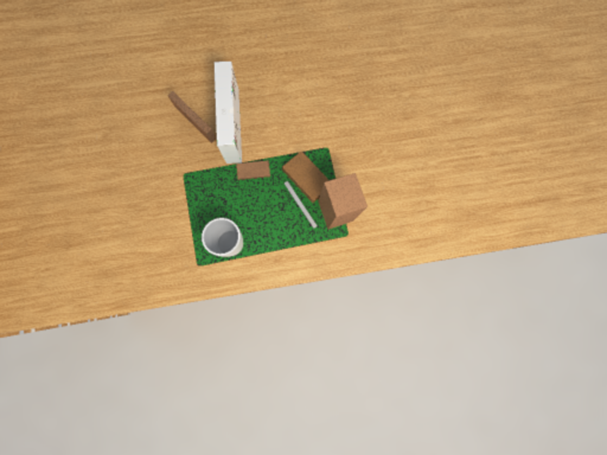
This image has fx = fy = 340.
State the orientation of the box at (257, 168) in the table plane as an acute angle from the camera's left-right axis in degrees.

7

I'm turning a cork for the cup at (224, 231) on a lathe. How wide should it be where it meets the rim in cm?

7.2

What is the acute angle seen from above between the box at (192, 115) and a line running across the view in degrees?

45

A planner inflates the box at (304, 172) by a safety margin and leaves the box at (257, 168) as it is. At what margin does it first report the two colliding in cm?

3.2

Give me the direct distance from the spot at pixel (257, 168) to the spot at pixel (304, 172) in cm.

11.6

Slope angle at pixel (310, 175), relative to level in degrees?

0

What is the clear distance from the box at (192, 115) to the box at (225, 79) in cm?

2.3

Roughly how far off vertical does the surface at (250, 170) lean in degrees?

90

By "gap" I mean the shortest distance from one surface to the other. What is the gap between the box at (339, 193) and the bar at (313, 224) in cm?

2.3

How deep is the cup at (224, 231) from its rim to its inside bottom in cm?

10.6

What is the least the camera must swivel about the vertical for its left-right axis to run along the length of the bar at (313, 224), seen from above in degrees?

57

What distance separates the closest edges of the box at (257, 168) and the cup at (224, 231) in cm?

12.7

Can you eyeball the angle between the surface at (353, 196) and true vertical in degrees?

90

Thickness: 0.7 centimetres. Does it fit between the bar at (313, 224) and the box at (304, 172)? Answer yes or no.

yes

